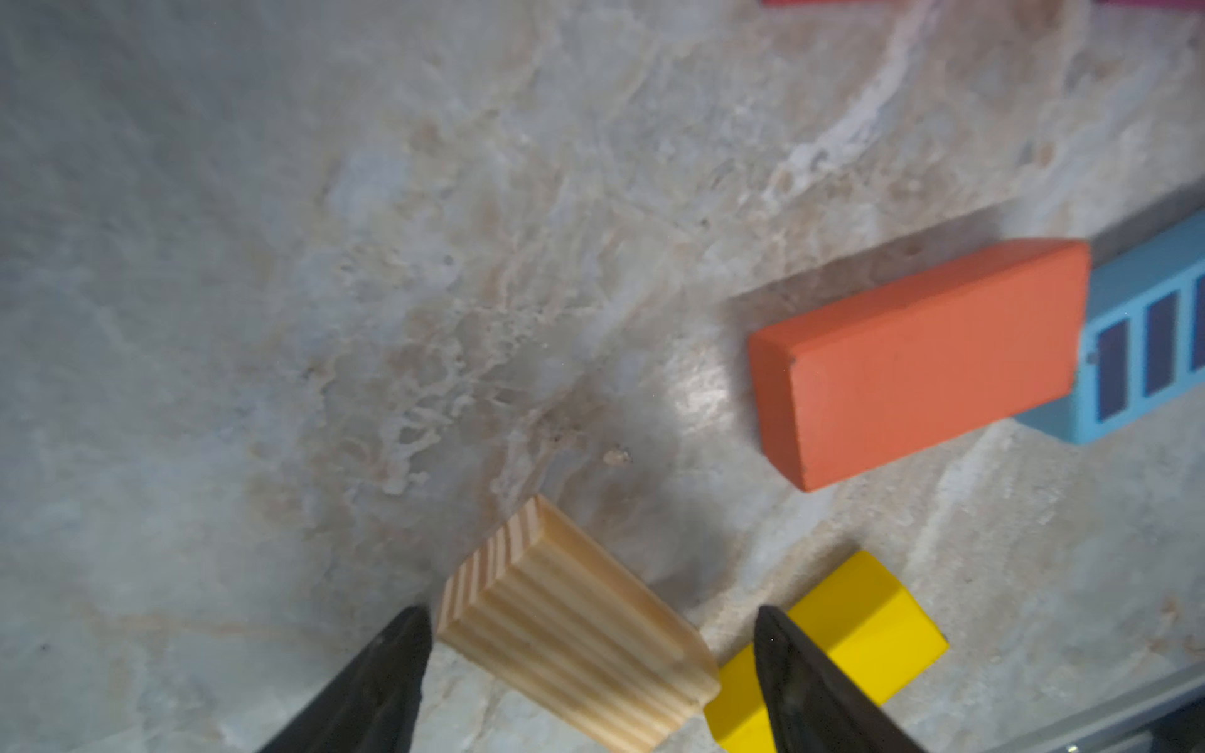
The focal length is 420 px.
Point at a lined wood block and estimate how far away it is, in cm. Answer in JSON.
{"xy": [546, 613], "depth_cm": 8.3}
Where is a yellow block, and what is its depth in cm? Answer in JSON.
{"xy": [860, 613], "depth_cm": 10.0}
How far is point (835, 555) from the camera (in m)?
0.110
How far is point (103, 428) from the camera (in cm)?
7.4
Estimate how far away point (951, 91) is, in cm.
8.0
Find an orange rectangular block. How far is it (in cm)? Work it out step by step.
Pixel: (943, 351)
Endpoints: (900, 280), (957, 435)
Size in the image = √((957 − 900)² + (435 − 280)²) = 165 px
Physical size ≈ 3.2 cm
Distance = focal length × physical size / size in the image = 420 × 3.2 / 165 = 8.1 cm
